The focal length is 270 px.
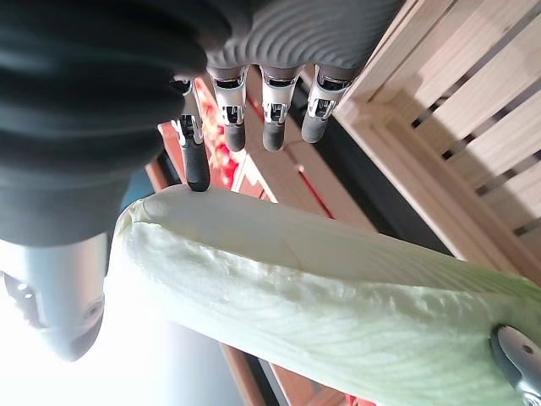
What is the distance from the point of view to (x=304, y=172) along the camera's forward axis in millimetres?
471

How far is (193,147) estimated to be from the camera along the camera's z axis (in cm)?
14.2

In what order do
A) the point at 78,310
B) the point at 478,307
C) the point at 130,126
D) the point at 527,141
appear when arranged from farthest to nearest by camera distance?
1. the point at 527,141
2. the point at 478,307
3. the point at 78,310
4. the point at 130,126

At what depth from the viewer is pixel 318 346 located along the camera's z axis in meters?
0.124

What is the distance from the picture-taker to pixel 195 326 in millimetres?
139

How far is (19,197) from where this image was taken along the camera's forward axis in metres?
0.059

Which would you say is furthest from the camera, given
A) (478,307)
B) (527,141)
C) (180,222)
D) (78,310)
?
(527,141)

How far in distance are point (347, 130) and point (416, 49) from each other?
146mm

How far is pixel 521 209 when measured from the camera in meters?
0.406

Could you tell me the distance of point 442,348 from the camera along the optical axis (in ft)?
0.356

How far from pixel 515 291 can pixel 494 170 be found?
0.397 meters

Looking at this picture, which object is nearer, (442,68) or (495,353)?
(495,353)

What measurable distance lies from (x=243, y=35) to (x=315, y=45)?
0.079 feet

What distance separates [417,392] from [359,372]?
0.079ft

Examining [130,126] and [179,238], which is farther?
[179,238]

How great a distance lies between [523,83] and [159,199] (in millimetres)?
523

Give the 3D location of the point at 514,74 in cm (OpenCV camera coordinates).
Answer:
(37.3, -20.6, 38.4)

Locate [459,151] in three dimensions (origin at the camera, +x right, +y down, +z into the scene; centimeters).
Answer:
(34.1, -10.8, 45.4)

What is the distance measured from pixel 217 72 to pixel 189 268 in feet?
0.303

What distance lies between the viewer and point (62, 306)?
0.079 metres

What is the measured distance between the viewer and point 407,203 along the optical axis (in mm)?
448

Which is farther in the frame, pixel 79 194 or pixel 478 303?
pixel 478 303

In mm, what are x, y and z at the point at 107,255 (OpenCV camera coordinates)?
(-48, 13, 87)
